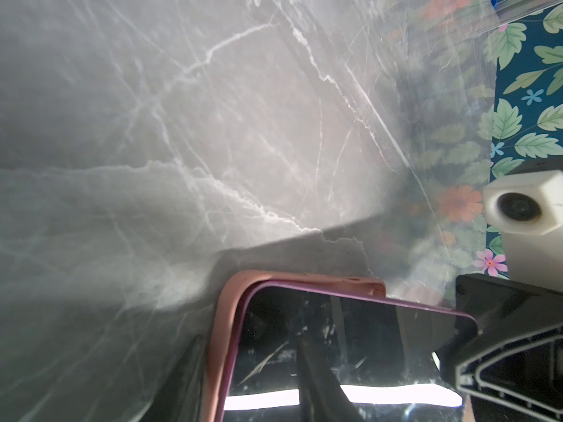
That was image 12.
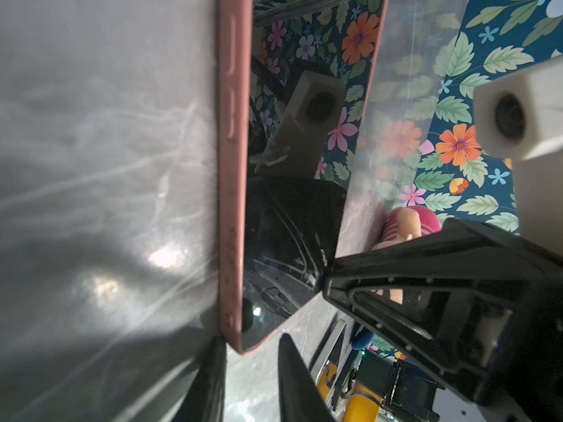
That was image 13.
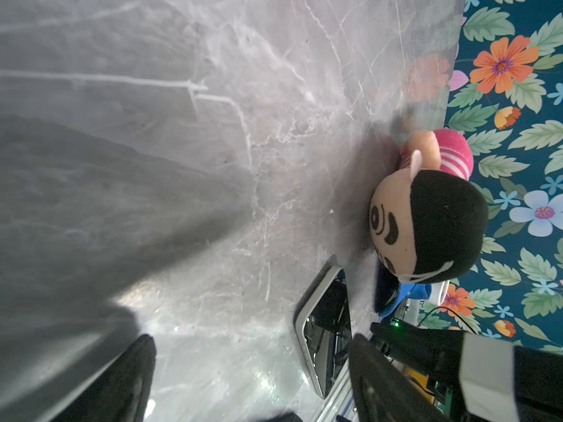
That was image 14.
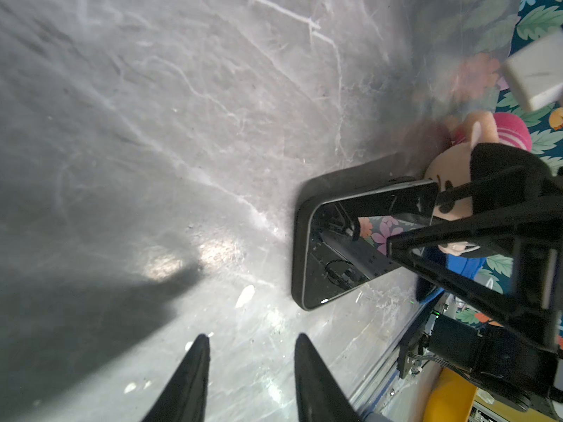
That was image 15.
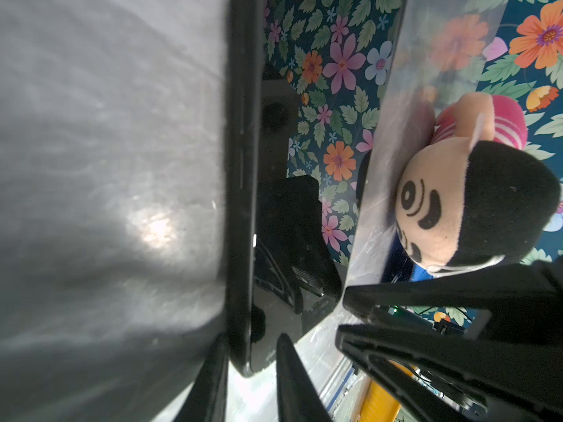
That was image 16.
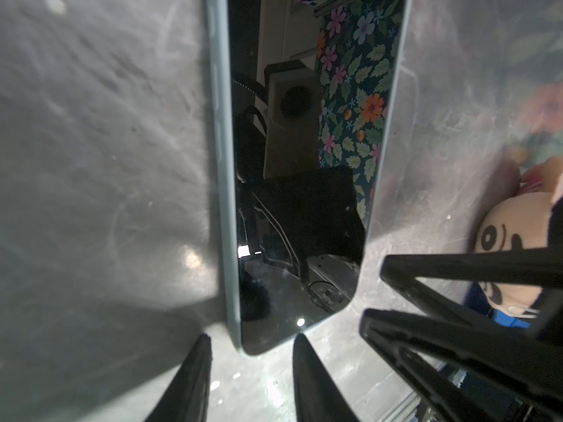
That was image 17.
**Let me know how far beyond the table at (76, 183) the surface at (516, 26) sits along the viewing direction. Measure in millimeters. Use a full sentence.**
The depth of the surface at (516, 26) minus the depth of the table at (76, 183) comes out to 127 mm.

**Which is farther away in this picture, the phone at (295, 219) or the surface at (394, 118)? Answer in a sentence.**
Of the phone at (295, 219) and the surface at (394, 118), the camera is farther from the surface at (394, 118).

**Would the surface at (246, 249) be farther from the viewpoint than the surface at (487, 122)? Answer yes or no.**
no

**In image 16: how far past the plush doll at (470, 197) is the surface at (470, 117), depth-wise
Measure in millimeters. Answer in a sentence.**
The distance from the camera to the surface at (470, 117) exceeds that to the plush doll at (470, 197) by 52 mm.

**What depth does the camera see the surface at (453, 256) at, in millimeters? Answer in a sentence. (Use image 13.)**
Relative to the camera, the surface at (453, 256) sits at a depth of 118 mm.

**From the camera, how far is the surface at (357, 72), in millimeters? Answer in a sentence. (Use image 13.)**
The surface at (357, 72) lies at roughly 98 mm from the camera.

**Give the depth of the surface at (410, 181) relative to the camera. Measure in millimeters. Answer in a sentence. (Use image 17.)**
From where the picture was taken, the surface at (410, 181) is about 159 mm away.

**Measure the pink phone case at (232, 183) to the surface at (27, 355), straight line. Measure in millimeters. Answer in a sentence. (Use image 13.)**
Measured point to point, the pink phone case at (232, 183) and the surface at (27, 355) are 57 mm apart.

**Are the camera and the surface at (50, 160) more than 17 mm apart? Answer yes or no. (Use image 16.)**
yes

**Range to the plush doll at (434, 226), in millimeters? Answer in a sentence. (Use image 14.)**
Relative to the camera, the plush doll at (434, 226) sits at a depth of 213 mm.

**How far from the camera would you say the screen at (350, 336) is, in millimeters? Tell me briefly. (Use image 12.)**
The screen at (350, 336) is at a depth of 117 mm.

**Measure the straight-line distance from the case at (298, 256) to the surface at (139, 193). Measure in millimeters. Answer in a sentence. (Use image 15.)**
Between the case at (298, 256) and the surface at (139, 193), the distance is 99 mm.

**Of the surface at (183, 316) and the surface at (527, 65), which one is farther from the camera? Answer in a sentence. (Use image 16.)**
Looking at the surface at (527, 65) and the surface at (183, 316), the one further back is the surface at (527, 65).

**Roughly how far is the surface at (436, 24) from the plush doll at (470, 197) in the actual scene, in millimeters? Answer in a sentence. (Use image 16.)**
Between the surface at (436, 24) and the plush doll at (470, 197), the distance is 117 mm.

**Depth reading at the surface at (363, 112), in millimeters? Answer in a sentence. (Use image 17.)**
Measured from the camera, the surface at (363, 112) is 99 mm away.

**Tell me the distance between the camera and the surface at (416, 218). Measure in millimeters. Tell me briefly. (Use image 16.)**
The surface at (416, 218) sits 210 mm from the camera.

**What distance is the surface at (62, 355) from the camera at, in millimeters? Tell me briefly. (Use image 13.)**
The surface at (62, 355) sits 46 mm from the camera.

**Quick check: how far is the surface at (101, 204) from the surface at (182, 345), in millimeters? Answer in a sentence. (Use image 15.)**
The distance from the surface at (101, 204) to the surface at (182, 345) is 72 mm.

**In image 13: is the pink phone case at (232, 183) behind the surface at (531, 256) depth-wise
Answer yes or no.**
no

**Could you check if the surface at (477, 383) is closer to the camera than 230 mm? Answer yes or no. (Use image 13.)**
yes

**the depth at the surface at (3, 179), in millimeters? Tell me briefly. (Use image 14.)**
The scene depth at the surface at (3, 179) is 57 mm.

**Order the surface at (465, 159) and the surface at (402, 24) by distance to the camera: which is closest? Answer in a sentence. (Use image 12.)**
In the comparison between the surface at (465, 159) and the surface at (402, 24), the closer to the camera is the surface at (402, 24).

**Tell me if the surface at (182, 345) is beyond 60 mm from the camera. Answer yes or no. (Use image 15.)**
yes

